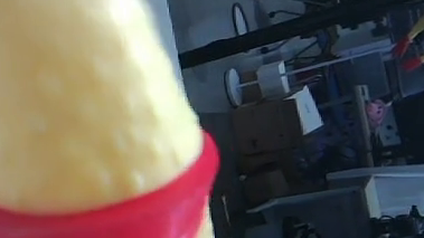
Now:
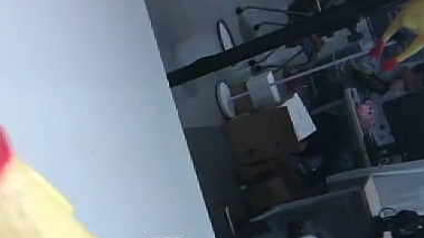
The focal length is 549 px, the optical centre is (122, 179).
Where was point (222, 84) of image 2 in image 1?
[232, 70]
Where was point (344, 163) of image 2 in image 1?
[346, 161]
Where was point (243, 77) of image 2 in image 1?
[254, 65]
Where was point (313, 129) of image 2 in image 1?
[320, 123]
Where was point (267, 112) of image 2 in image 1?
[275, 103]
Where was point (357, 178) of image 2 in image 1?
[358, 177]
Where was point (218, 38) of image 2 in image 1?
[233, 22]
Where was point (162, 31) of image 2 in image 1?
[176, 10]
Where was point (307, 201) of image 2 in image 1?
[306, 196]
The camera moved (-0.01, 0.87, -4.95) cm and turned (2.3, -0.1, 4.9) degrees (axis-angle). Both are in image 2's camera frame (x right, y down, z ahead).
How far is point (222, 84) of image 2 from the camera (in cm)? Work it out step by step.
Same point in image 1: (232, 70)
Lens distortion: small
Without the rotation = (232, 70) rotated by (-2.3, 0.1, -4.9) degrees = (223, 84)
Parallax in x = 223 − 222 = 1 px, too small to triangulate
Depth by eye ≈ 372.2 cm
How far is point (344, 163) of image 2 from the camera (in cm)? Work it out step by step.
Same point in image 1: (346, 161)
Lens distortion: small
Without the rotation = (346, 161) rotated by (-2.3, 0.1, -4.9) degrees = (345, 164)
Parallax in x = 345 − 344 = 1 px, too small to triangulate
Depth by eye ≈ 374.0 cm
